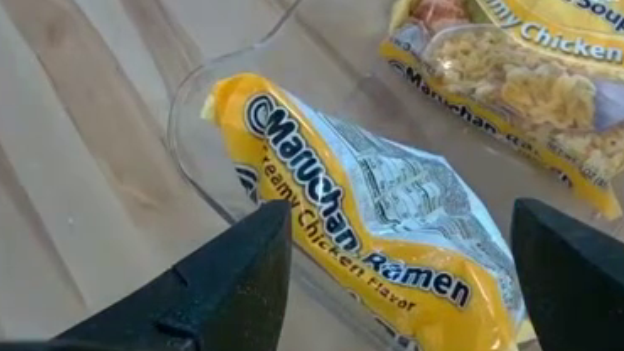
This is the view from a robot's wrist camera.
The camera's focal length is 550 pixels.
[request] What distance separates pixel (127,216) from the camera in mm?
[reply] 317
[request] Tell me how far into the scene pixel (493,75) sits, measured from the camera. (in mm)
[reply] 241
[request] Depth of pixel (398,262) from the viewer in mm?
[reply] 165
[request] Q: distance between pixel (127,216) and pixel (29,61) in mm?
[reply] 131
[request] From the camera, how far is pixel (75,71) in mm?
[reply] 350
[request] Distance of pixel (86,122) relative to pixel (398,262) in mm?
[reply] 243
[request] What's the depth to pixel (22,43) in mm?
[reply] 366
